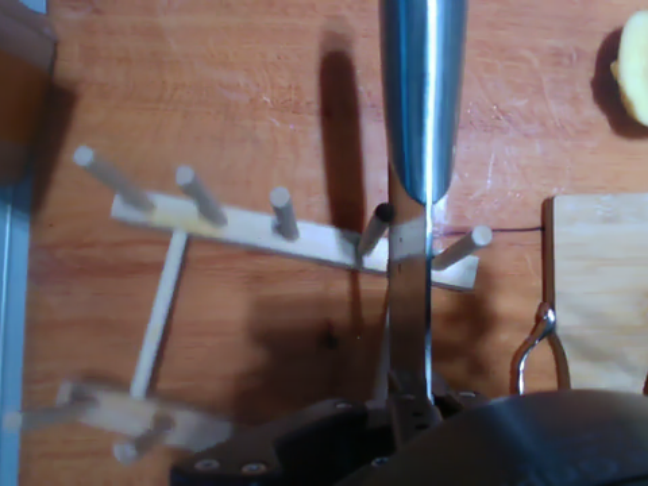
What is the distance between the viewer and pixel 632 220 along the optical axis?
338 mm

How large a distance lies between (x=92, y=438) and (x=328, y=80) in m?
0.264

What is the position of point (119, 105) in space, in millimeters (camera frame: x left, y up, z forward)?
(126, 84, 374)

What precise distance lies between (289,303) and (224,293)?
1.59 inches

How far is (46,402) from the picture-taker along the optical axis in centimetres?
38.0

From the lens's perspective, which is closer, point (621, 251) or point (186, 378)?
point (621, 251)

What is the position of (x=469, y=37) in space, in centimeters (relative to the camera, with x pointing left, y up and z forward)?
(-8.5, 12.0, 36.0)

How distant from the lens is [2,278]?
0.381 m

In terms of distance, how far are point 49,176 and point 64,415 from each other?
14.9 centimetres

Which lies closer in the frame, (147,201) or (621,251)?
(621,251)

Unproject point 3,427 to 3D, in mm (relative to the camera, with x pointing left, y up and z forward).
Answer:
(203, -117, 383)

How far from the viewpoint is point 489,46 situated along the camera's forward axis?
0.359 metres

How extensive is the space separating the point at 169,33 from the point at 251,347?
198 mm

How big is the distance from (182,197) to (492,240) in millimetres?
187

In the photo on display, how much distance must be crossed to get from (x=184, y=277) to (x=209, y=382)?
6.7 centimetres

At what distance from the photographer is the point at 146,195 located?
372mm

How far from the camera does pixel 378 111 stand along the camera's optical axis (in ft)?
1.193

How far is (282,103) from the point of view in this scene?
1.204 ft

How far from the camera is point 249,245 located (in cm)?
36.6

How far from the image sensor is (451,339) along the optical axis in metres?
0.363
